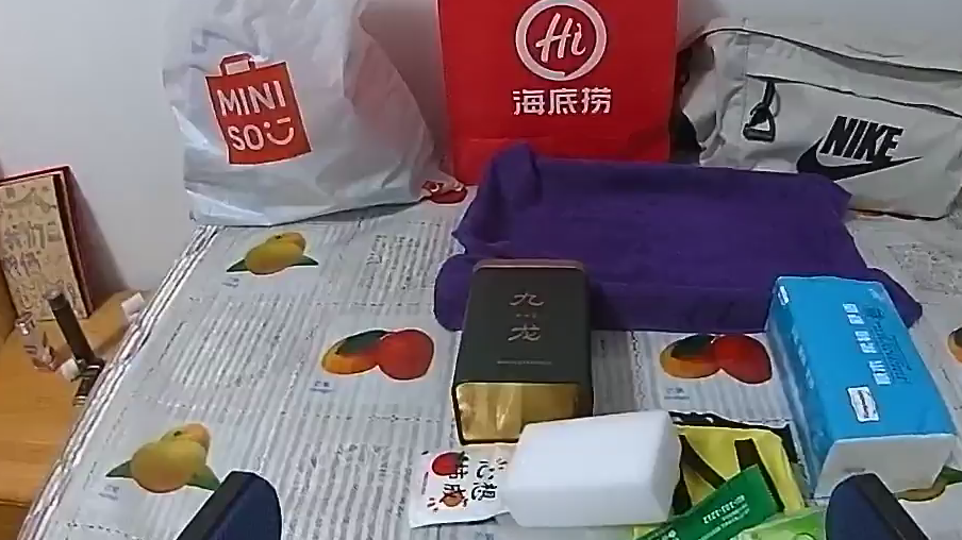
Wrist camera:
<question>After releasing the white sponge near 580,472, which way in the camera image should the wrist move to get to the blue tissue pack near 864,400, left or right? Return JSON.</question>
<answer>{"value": "right"}</answer>
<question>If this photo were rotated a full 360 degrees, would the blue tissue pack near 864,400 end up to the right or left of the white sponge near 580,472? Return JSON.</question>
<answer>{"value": "right"}</answer>
